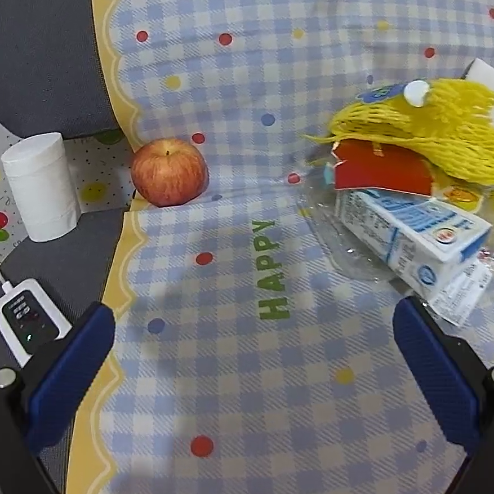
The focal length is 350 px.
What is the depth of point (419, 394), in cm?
18.5
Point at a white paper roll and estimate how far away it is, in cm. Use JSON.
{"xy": [42, 185], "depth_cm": 31.5}
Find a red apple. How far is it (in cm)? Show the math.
Location: (169, 178)
Opposite edges: (134, 187), (202, 157)
Size in pixels = √((202 − 134)² + (187 − 157)²) = 74 px
Real size ≈ 8.0 cm
Distance from the camera = focal length × real size ÷ size in pixels = 350 × 8.0 ÷ 74 = 37.8 cm
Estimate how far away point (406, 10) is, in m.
0.321
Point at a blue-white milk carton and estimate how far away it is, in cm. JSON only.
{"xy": [414, 236], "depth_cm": 20.1}
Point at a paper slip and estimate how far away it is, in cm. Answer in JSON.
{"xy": [463, 299], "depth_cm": 22.9}
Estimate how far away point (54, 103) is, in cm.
32.7
